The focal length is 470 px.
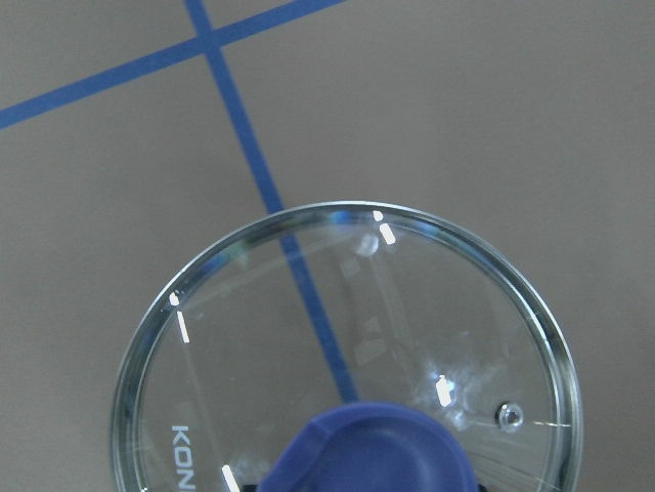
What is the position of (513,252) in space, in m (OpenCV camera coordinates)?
(0.111, 0.003, 0.285)

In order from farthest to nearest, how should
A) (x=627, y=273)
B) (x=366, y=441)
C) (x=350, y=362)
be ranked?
(x=627, y=273)
(x=350, y=362)
(x=366, y=441)

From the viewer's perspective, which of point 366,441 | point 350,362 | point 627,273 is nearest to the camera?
point 366,441

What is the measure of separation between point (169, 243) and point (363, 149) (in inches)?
4.97

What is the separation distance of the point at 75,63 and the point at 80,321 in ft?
0.488

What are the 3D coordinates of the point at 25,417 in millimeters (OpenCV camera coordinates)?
(-179, 100, 280)

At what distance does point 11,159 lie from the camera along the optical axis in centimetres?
27.2

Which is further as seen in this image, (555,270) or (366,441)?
(555,270)

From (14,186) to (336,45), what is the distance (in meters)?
0.202

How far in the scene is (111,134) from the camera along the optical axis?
273 millimetres

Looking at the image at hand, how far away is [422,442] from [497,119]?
213 mm

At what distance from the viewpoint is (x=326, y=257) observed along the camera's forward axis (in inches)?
10.41

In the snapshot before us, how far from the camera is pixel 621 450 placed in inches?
11.52

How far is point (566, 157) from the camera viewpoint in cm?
28.3

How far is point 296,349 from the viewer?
0.263 meters

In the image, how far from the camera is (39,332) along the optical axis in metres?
0.277

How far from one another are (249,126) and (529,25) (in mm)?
175

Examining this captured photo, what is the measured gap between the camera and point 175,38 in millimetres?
272

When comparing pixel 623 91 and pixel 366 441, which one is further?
pixel 623 91

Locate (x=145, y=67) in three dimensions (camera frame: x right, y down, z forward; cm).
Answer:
(-10.4, -10.4, 27.2)

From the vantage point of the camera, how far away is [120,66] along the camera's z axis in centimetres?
27.2

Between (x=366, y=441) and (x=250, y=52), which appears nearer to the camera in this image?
(x=366, y=441)

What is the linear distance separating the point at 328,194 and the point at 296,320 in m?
0.075
